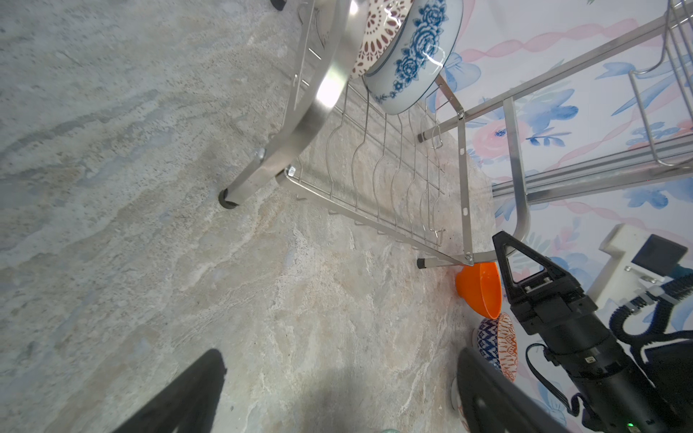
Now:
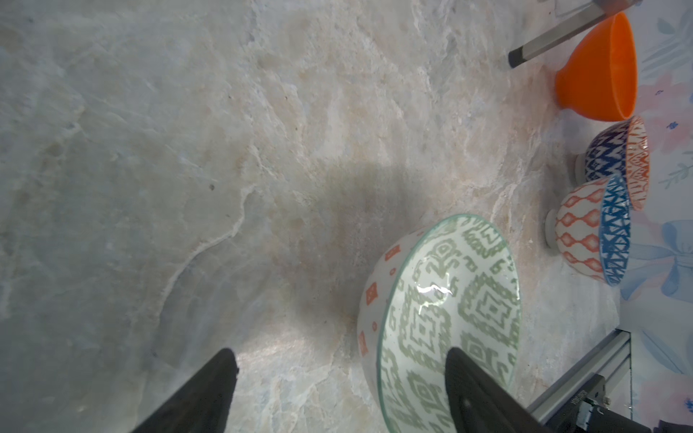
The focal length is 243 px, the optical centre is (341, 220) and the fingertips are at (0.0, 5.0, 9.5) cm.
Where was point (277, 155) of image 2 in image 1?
[274, 376]
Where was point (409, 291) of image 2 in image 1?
out of view
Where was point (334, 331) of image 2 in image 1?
out of view
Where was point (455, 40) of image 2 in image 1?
[390, 271]
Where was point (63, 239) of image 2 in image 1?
out of view
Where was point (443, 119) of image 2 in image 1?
[380, 326]
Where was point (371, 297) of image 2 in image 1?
out of view
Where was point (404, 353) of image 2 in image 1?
out of view
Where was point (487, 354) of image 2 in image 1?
out of view
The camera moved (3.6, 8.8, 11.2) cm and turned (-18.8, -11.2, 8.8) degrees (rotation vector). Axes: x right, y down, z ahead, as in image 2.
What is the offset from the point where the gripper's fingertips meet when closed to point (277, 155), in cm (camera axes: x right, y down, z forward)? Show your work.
Same point in image 1: (274, 376)
Lens distortion: small, but non-square pixels can throw off triangulation
Estimated depth: about 13.2 cm
Right of the camera: about -3.5 cm
Down from the camera: about -3.3 cm
From the fingertips = (right, down, depth) - fingertips = (-3.5, -3.3, 13.2) - (0.0, 5.0, 9.5) = (-3.5, -8.3, 3.7) cm
Between the fingers? no
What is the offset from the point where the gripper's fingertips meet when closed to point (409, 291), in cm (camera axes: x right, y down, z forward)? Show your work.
Same point in image 1: out of view, so can't triangulate
Estimated depth: about 16.9 cm
Right of the camera: about 4.7 cm
Down from the camera: about 4.6 cm
From the fingertips = (right, down, depth) - fingertips = (4.7, 4.6, 16.9) - (0.0, 5.0, 9.5) = (4.7, -0.4, 7.4) cm
Between the fingers? no
